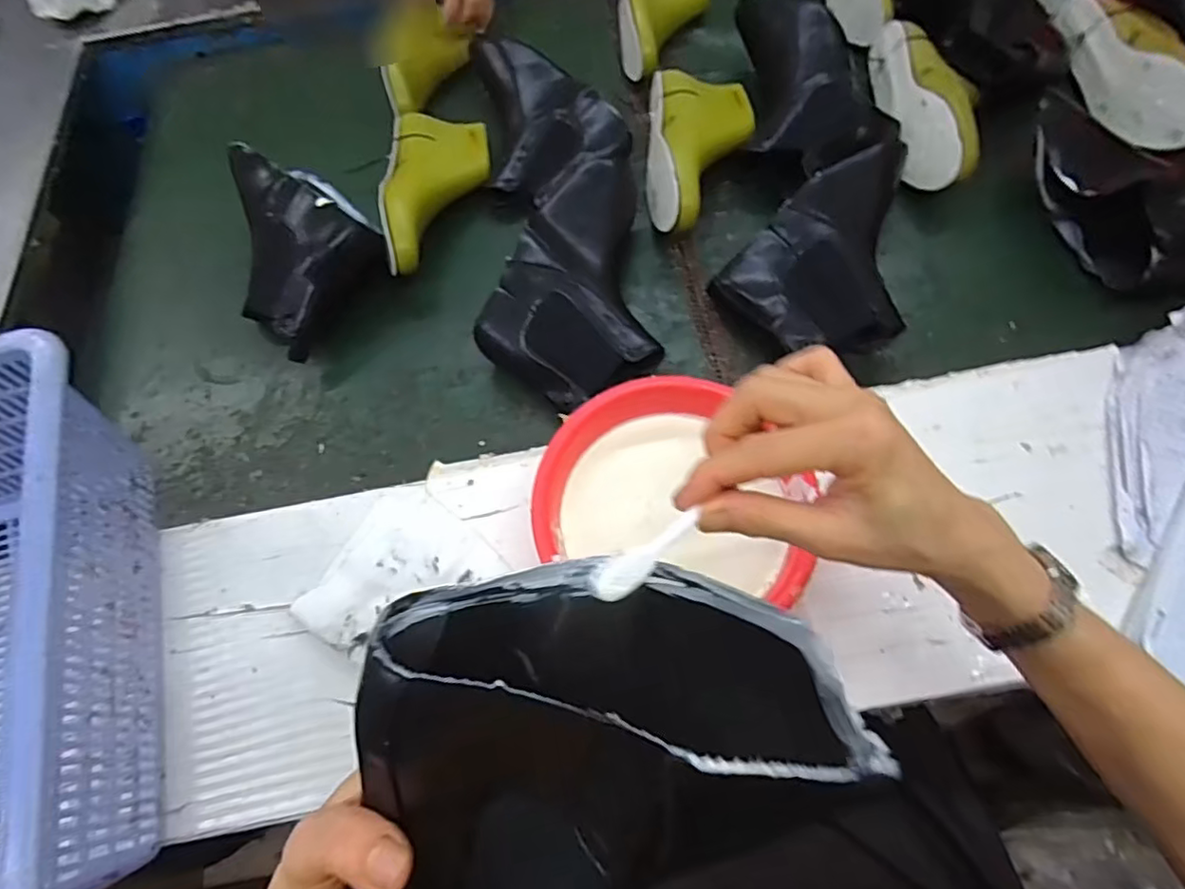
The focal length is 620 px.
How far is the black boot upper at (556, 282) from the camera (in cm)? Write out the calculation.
Edge pixels: (571, 161), (571, 412)
Physical span ≈ 24.2 cm
Apparent span = 412 − 161 = 251 px
Depth = focal length × physical span ÷ apparent span = 620 × 24.2 ÷ 251 = 59.8 cm
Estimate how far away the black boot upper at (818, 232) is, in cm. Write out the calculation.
Edge pixels: (845, 157), (845, 351)
Physical span ≈ 18.1 cm
Apparent span = 351 − 157 = 194 px
Depth = focal length × physical span ÷ apparent span = 620 × 18.1 ÷ 194 = 57.8 cm
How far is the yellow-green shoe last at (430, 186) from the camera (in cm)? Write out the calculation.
Edge pixels: (441, 119), (403, 275)
Physical span ≈ 17.6 cm
Apparent span = √((441 − 403)² + (275 − 119)²) = 161 px
Depth = focal length × physical span ÷ apparent span = 620 × 17.6 ÷ 161 = 67.8 cm
